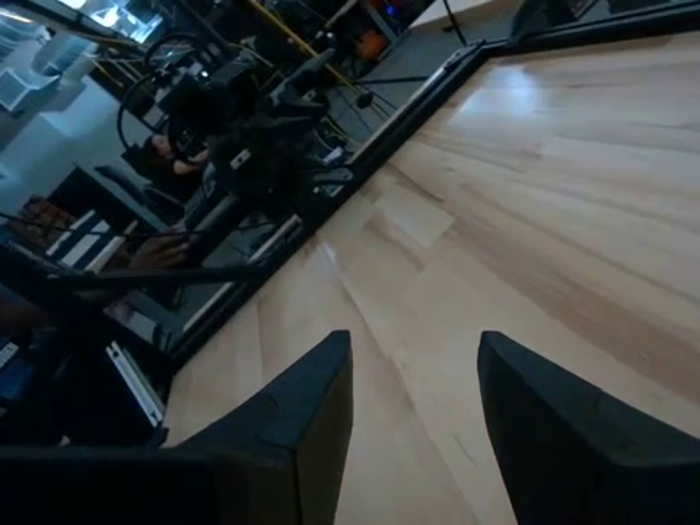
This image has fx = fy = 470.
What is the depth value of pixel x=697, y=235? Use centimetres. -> 25.7 cm
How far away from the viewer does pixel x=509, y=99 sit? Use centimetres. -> 56.6 cm
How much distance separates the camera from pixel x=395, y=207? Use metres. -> 0.593 m
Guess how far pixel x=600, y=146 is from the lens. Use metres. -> 0.376 m
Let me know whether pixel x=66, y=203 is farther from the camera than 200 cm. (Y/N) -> Y
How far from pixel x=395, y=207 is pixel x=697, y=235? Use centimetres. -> 36.7 cm
